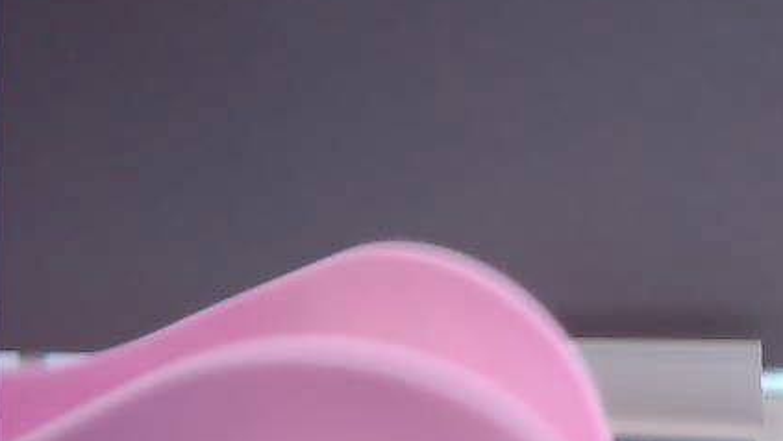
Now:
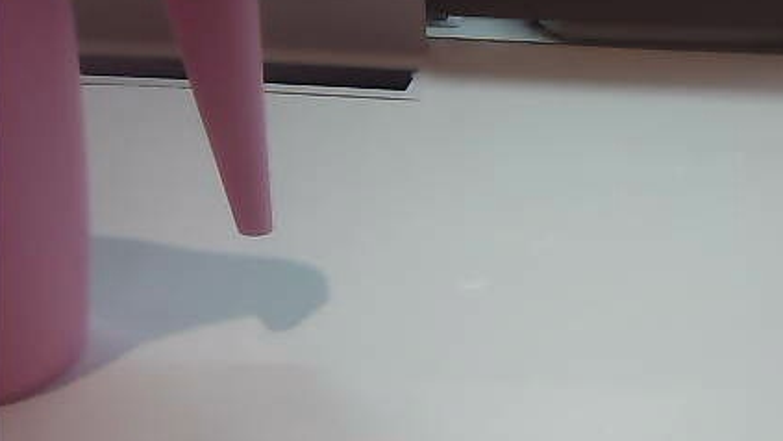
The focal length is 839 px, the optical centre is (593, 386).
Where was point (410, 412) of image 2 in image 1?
out of view
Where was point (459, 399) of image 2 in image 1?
out of view
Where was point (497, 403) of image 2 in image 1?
out of view
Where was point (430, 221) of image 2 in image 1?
out of view
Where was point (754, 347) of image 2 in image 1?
out of view
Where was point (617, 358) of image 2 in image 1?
out of view
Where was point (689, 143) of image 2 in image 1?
out of view
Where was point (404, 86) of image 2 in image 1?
out of view
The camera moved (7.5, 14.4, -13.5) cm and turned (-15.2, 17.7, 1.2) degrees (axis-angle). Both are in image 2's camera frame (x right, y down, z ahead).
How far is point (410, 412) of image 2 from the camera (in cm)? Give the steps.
Same point in image 1: out of view, so can't triangulate
Depth ≈ 32.5 cm
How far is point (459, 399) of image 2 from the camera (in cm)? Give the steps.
Same point in image 1: out of view, so can't triangulate
Depth ≈ 33.4 cm
